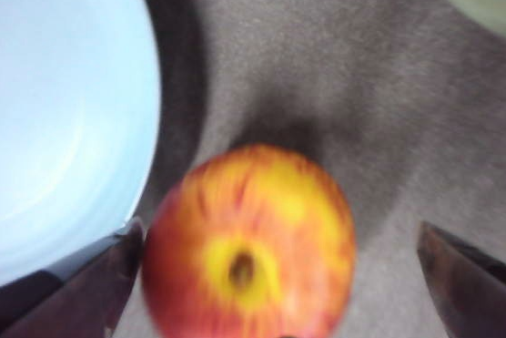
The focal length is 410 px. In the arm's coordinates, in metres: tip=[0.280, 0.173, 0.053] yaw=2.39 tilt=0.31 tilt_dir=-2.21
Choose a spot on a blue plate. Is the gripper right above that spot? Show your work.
Blue plate: pixel (56, 99)
Spot straight below the gripper: (281, 232)
Error right in the image ~ -0.097 m
Error up in the image ~ 0.045 m
Image right, in the arm's axes = (cos(yaw), sin(yaw)) = (cos(2.39), sin(2.39)) = (-0.731, 0.683)
Image up, in the arm's axes = (-sin(yaw), cos(yaw)) = (-0.683, -0.731)
Move = error right * image right + error up * image up = -0.097 * (-0.731, 0.683) + 0.045 * (-0.683, -0.731) = (0.040, -0.099) m
Goal = tip + move = (0.280, 0.173) + (0.040, -0.099) = (0.320, 0.074) m
Distance to move = sqrt(0.040**2 + (-0.099)**2) = 0.107 m
Lined up (within 0.02 m)? 0.107 >= 0.02, so no
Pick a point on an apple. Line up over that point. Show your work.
Apple: pixel (247, 255)
Spot straight below the gripper: (281, 232)
Error right in the image ~ -0.009 m
Error up in the image ~ -0.002 m
Image right, in the arm's axes = (cos(yaw), sin(yaw)) = (cos(2.39), sin(2.39)) = (-0.731, 0.683)
Image up, in the arm's axes = (-sin(yaw), cos(yaw)) = (-0.683, -0.731)
Move = error right * image right + error up * image up = -0.009 * (-0.731, 0.683) + (-0.002) * (-0.683, -0.731) = (0.008, -0.005) m
Goal = tip + move = (0.280, 0.173) + (0.008, -0.005) = (0.288, 0.168) m
Distance to move = sqrt(0.008**2 + (-0.005)**2) = 0.009 m
Lined up before the move (within 0.02 m)? 0.009 < 0.02, so yes
